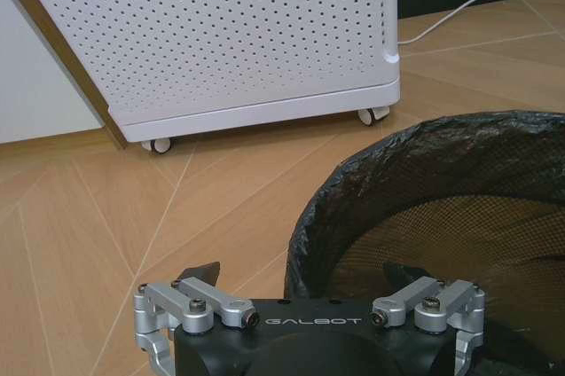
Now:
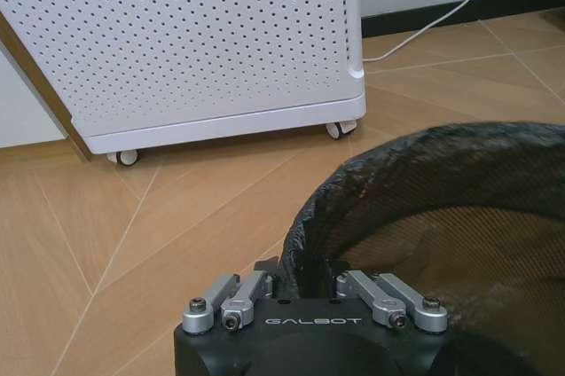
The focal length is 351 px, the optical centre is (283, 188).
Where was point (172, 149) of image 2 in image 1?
[204, 136]
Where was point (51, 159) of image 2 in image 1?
[89, 147]
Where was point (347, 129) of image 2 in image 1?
[379, 116]
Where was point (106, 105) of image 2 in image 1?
[142, 94]
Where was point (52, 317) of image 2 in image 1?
[99, 298]
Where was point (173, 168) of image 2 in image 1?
[206, 155]
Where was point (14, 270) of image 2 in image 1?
[61, 253]
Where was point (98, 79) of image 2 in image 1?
[133, 69]
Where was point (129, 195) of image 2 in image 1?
[165, 182]
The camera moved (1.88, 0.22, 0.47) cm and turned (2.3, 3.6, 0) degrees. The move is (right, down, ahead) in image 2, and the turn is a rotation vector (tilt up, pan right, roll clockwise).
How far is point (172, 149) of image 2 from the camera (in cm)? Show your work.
In image 1: (204, 136)
Lens distortion: small
With the camera's turn undone = (204, 136) rotated by (-2.3, -3.6, 0) degrees = (181, 150)
Shift in x = 181 - 172 = 9 px, too small to triangulate
Depth: about 77.8 cm
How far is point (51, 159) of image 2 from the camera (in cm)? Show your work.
In image 1: (89, 147)
Lens distortion: small
With the camera's turn undone = (89, 147) rotated by (-2.3, -3.6, 0) degrees = (60, 160)
Shift in x = 60 - 51 = 9 px, too small to triangulate
Depth: about 84.9 cm
